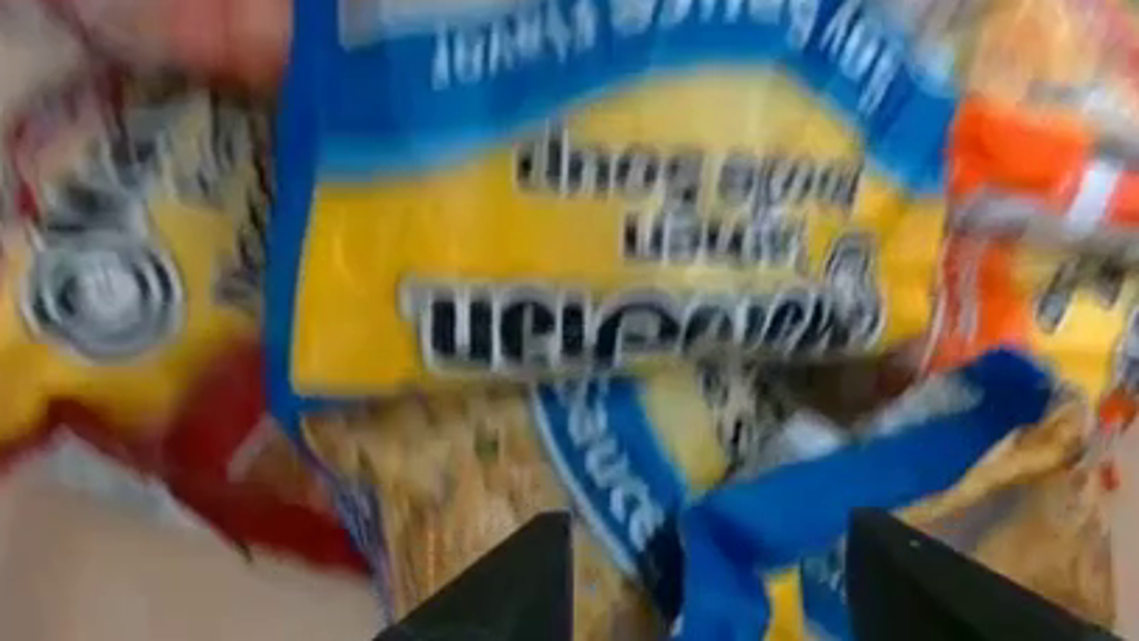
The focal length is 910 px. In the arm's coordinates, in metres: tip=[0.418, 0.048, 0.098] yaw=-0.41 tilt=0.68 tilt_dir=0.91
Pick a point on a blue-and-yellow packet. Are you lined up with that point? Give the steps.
Blue-and-yellow packet: pixel (617, 216)
Going straight down, the gripper lands at: (646, 575)
Gap right in the image ≈ -0.010 m
Gap up in the image ≈ 0.049 m
Image right, in the arm's axes = (cos(yaw), sin(yaw)) = (cos(-0.41), sin(-0.41)) = (0.917, -0.399)
Image up, in the arm's axes = (-sin(yaw), cos(yaw)) = (0.399, 0.917)
Move = gap right · image right + gap up · image up = -0.010 · (0.917, -0.399) + 0.049 · (0.399, 0.917) = (0.010, 0.049) m
Goal = tip + move = (0.418, 0.048) + (0.010, 0.049) = (0.428, 0.097) m
Distance to move = √(0.010² + 0.049²) = 0.050 m
Lined up (within 0.02 m)? 0.050 ≥ 0.02, so no
